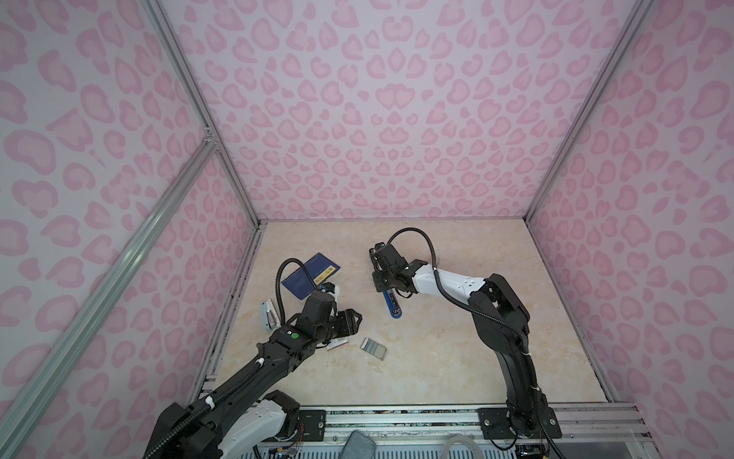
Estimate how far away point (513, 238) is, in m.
1.20
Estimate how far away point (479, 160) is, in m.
1.05
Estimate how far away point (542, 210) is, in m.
1.19
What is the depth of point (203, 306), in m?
0.93
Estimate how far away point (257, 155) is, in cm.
102.1
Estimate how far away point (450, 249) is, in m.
1.14
